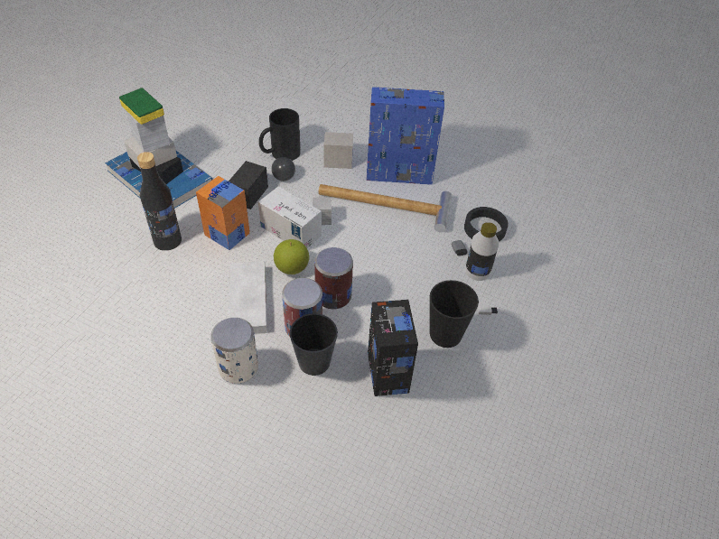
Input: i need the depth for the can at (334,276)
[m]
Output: about 1.24 m
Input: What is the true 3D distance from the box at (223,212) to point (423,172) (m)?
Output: about 0.49 m
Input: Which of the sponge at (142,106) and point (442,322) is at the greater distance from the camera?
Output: the sponge at (142,106)
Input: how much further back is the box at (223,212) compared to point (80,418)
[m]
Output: about 0.18 m
